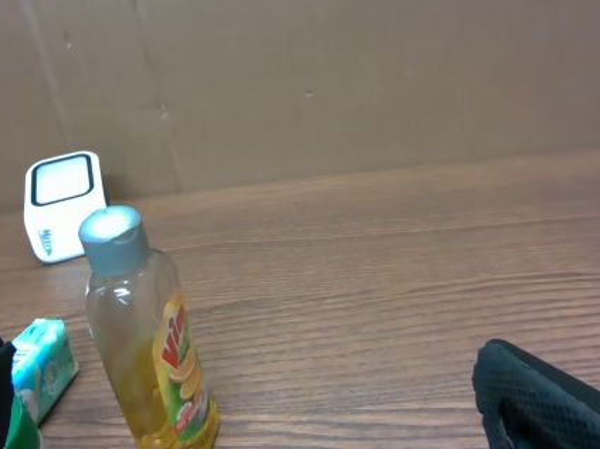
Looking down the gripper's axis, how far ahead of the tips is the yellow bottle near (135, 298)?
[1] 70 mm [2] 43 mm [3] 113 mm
[3] 113 mm

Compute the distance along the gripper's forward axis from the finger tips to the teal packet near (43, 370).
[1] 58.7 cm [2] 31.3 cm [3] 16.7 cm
[3] 16.7 cm

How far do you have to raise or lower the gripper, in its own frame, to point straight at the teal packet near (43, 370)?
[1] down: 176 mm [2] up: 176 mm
[1] down: 176 mm

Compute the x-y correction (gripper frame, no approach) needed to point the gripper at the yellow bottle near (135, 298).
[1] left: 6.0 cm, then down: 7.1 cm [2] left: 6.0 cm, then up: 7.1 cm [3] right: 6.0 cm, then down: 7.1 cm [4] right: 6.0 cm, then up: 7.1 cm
[1] left: 6.0 cm, then down: 7.1 cm

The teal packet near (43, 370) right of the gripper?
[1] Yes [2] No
[2] No

